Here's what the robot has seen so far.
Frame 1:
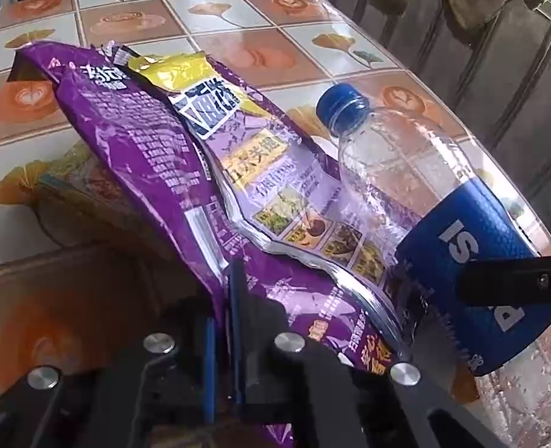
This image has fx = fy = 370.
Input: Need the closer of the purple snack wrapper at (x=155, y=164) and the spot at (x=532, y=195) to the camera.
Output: Of the purple snack wrapper at (x=155, y=164) and the spot at (x=532, y=195), the one in front from the camera's view is the purple snack wrapper at (x=155, y=164).
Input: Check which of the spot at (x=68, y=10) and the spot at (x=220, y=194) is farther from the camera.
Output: Of the spot at (x=68, y=10) and the spot at (x=220, y=194), the one with the larger depth is the spot at (x=68, y=10).
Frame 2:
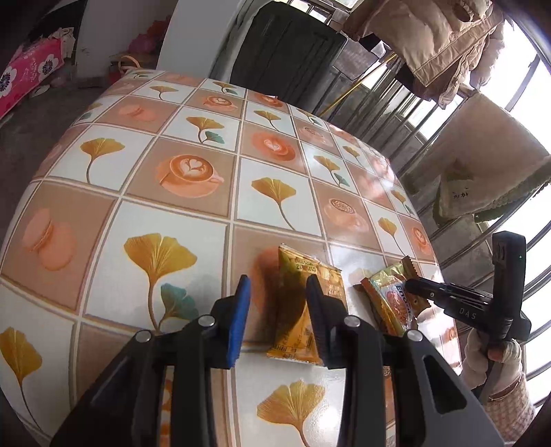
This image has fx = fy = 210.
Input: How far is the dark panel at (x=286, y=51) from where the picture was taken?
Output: The range from the camera to the dark panel at (x=286, y=51) is 28.8 inches.
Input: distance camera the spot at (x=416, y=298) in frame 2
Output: The range from the camera to the spot at (x=416, y=298) in frame 2 is 7.8 inches.
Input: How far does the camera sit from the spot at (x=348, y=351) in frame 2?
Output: The camera sees the spot at (x=348, y=351) in frame 2 at a depth of 2.6 inches.
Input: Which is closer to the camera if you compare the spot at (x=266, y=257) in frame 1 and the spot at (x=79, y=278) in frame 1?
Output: Between the spot at (x=266, y=257) in frame 1 and the spot at (x=79, y=278) in frame 1, the one that comes first in depth is the spot at (x=266, y=257) in frame 1.
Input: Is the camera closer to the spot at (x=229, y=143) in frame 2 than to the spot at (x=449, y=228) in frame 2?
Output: Yes.
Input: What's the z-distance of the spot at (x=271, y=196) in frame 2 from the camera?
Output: Along the camera's viewing axis, the spot at (x=271, y=196) in frame 2 is 8.5 inches out.
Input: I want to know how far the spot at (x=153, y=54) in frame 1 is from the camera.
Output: The image puts the spot at (x=153, y=54) in frame 1 at a depth of 10.8 inches.
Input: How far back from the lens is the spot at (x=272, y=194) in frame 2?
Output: Seen from the camera, the spot at (x=272, y=194) in frame 2 lies at a depth of 8.5 inches.
